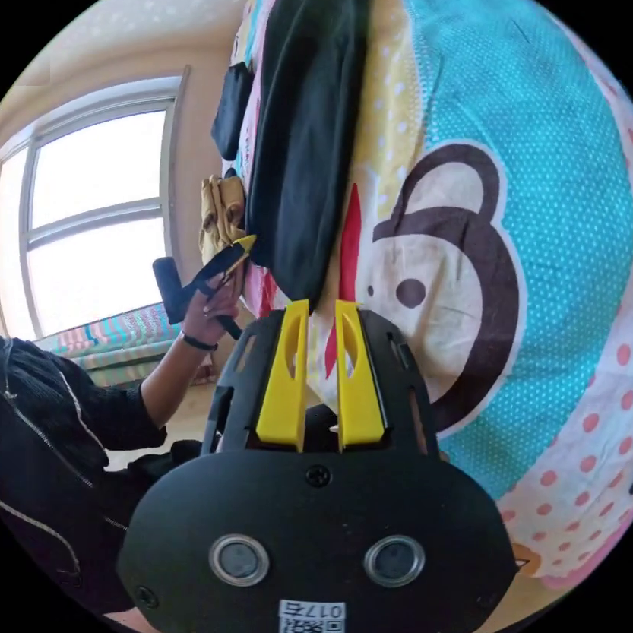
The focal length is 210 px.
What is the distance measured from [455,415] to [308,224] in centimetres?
17.9

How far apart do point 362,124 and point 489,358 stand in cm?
16.3

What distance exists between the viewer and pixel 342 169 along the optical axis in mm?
129

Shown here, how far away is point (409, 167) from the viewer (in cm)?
9.3

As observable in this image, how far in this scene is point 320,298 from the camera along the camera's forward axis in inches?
7.52

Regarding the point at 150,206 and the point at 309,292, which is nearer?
the point at 309,292

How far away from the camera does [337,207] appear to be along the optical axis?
0.14 meters

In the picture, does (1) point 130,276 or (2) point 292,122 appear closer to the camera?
(2) point 292,122

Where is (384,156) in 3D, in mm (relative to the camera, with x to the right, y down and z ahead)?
(42, -98, 104)

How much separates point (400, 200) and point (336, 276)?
7.8 cm

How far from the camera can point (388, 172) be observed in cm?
10.5

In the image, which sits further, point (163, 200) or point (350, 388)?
point (163, 200)

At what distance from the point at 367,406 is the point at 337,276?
0.12m

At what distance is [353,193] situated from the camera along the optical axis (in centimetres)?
13.4

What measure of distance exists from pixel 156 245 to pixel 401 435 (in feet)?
4.72

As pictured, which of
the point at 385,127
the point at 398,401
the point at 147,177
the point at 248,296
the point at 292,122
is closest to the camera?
the point at 398,401

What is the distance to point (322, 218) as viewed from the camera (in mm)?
156

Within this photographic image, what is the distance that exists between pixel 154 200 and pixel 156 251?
1.005 feet

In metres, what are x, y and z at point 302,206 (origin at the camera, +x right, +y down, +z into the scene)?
(-0.014, -0.102, 0.181)

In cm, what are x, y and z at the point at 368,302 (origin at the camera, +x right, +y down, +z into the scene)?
(3.5, -1.0, 13.9)

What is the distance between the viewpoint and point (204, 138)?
0.79m

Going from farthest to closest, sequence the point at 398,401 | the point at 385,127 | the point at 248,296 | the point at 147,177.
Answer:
the point at 147,177 → the point at 248,296 → the point at 385,127 → the point at 398,401

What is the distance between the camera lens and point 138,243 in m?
0.95
